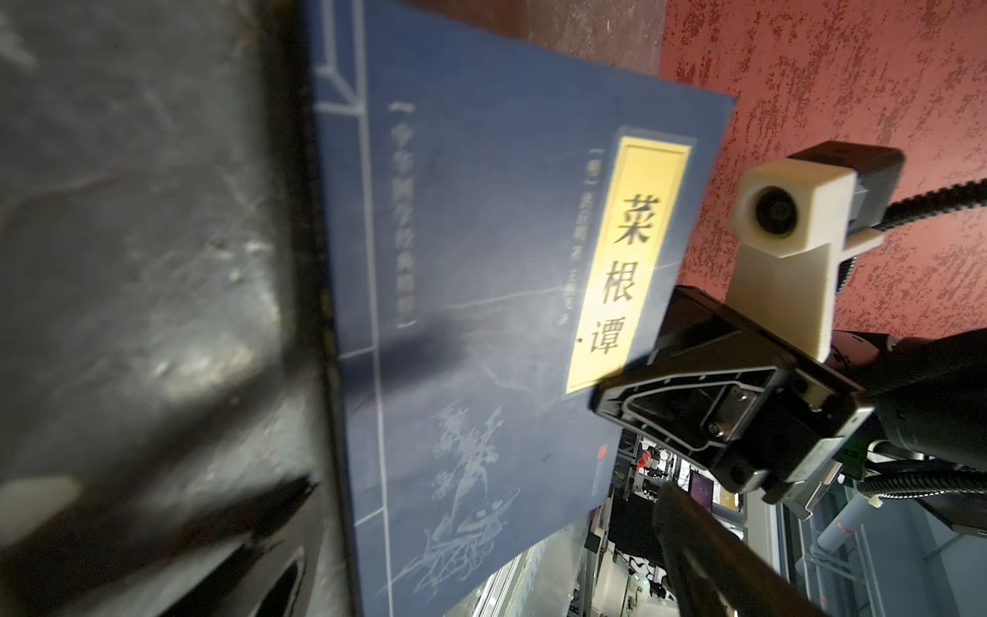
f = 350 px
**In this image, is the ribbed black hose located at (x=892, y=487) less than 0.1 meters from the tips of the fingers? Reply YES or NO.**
NO

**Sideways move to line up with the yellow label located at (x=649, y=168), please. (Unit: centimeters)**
5.4 centimeters right

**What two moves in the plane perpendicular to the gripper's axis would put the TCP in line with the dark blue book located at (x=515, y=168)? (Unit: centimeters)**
0.8 centimeters right, 7.7 centimeters up

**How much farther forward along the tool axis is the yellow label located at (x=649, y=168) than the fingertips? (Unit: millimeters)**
59 millimeters

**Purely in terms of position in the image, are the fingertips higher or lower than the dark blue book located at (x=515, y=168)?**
lower

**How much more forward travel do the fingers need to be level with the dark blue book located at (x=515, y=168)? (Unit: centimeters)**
3.4 centimeters

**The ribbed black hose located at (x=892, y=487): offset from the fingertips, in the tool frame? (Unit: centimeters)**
25.3 centimeters right, 10.3 centimeters down, 8.2 centimeters forward

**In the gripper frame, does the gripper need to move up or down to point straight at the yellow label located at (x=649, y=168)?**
up

